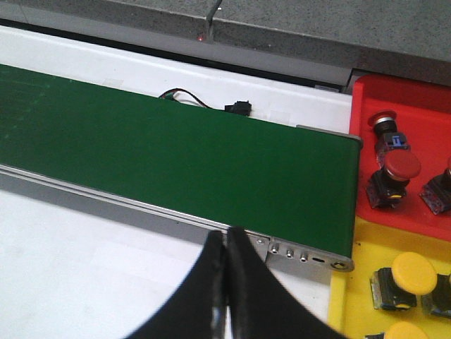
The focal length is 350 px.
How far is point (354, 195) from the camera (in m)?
0.368
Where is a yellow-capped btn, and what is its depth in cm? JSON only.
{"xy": [411, 277], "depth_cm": 30.7}
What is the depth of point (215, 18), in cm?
51.7
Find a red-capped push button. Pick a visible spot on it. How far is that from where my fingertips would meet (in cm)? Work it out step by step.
Where the fingertips would meet: at (232, 256), depth ≈ 11.7 cm
Red-capped push button: at (403, 166), depth ≈ 37.7 cm
Forward = object depth - fingertip depth = 37.7 - 11.7 = 26.0 cm
Right of the fingertips ≈ 19.1 cm
Down from the fingertips ≈ -2.7 cm
Total distance = sqrt(forward^2 + right^2 + down^2) = sqrt(26.0^2 + 19.1^2 + (-2.7)^2) = 32.4 cm
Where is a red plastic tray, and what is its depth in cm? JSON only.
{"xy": [421, 104], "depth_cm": 52.0}
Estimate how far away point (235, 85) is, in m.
0.569
